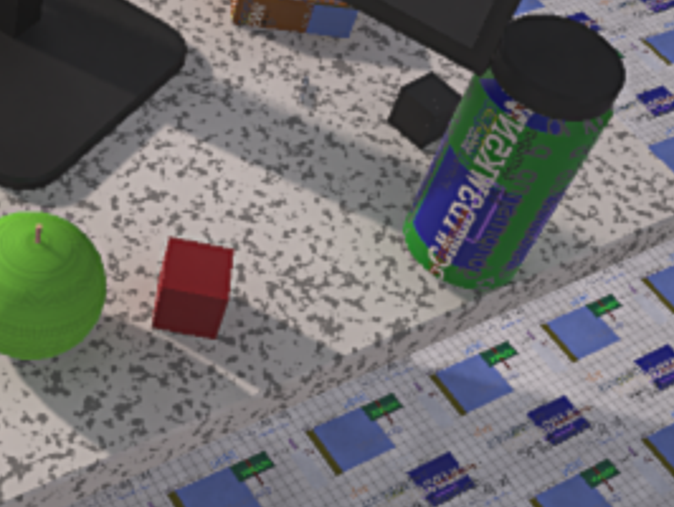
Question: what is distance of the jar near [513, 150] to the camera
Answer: approx. 60 centimetres

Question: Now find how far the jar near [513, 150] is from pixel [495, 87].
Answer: approx. 3 centimetres

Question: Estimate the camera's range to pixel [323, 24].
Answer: approx. 78 centimetres

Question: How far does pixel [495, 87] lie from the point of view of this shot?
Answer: approx. 60 centimetres

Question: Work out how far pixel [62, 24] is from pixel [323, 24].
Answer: approx. 17 centimetres

